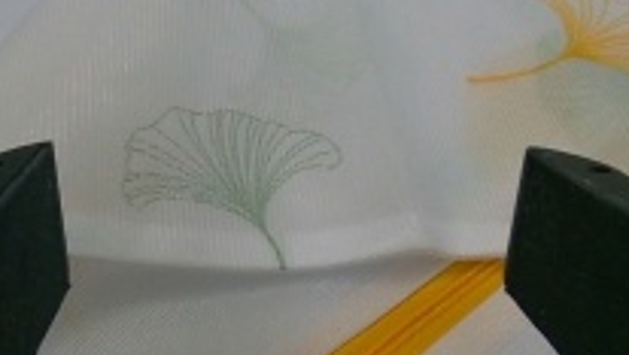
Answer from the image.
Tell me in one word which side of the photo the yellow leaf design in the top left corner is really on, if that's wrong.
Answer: Right
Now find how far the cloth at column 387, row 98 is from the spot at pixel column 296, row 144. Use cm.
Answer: 3.0 cm.
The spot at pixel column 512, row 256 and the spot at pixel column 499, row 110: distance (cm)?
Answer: 8.8 cm.
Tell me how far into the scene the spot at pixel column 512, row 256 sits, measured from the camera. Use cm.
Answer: 10.6 cm.
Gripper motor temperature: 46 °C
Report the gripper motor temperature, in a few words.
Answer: 46 °C
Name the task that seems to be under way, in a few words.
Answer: Possibly handling or folding fabric
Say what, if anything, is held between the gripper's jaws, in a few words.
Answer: Nothing, the jaws are open
